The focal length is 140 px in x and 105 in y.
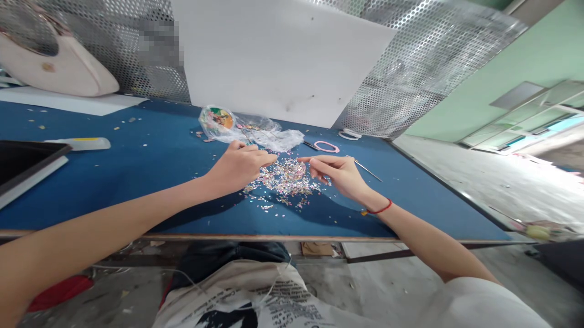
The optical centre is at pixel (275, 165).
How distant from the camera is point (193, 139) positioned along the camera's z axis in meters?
0.40

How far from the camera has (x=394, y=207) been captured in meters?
0.24

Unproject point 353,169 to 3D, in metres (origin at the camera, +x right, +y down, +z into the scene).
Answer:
(0.135, 0.009, 0.250)

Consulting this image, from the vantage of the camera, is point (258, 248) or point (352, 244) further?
point (352, 244)

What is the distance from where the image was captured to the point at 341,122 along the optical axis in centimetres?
68.8

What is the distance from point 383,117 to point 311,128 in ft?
1.13

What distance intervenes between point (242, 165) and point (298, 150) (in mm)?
279

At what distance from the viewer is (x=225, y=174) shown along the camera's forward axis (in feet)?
0.69

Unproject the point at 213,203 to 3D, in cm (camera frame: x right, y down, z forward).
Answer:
(-10.6, 8.4, 24.5)

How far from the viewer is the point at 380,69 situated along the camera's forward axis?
50.9cm

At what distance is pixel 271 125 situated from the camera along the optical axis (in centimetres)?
54.7

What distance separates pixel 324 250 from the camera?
3.296 feet

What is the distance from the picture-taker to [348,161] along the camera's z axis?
0.25m

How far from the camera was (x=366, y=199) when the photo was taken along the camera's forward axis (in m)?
0.25

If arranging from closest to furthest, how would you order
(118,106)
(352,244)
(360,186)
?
(360,186) < (118,106) < (352,244)

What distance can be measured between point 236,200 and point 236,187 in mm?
62

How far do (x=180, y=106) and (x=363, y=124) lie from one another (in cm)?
80.7

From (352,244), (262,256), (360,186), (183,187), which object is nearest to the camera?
(183,187)

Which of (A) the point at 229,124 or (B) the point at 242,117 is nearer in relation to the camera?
(A) the point at 229,124

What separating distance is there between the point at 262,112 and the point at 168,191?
0.58 meters

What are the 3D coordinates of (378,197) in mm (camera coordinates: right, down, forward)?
(174, 71, 245)

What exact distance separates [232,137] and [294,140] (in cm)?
18.4
